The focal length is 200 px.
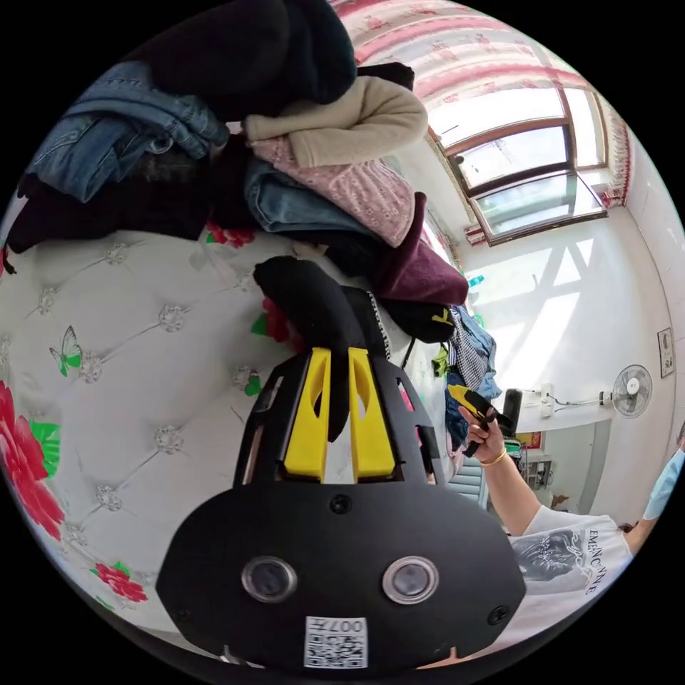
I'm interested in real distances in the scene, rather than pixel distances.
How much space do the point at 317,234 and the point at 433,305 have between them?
0.472m

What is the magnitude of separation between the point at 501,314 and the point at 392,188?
9.175 ft

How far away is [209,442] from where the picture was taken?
24.8 centimetres

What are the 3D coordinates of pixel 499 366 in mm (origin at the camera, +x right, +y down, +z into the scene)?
(2136, 265, 2266)

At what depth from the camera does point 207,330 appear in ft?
0.930

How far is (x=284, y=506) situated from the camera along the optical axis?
4.5 centimetres

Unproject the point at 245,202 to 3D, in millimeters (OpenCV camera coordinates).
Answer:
(-181, -267, 287)

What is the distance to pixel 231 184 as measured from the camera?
0.852 feet

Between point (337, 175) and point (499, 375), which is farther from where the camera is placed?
point (499, 375)

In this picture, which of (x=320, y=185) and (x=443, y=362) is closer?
(x=320, y=185)

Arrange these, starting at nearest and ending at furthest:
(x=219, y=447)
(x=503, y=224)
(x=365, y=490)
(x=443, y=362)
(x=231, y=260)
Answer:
(x=365, y=490), (x=219, y=447), (x=231, y=260), (x=443, y=362), (x=503, y=224)

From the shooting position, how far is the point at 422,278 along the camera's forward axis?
583 mm

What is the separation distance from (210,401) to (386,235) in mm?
499

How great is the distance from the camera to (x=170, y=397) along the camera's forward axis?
0.726 ft

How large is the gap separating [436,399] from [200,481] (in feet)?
3.140

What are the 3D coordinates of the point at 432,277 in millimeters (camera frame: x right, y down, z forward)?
(291, -228, 604)

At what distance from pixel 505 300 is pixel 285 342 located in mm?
3053

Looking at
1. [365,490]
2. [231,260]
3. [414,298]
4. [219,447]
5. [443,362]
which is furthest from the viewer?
[443,362]

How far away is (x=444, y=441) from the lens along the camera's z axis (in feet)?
2.983

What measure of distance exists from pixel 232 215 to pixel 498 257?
3.271 metres

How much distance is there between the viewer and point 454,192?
1.827 meters

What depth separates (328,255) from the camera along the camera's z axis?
1.712ft

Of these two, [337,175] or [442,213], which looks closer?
[337,175]
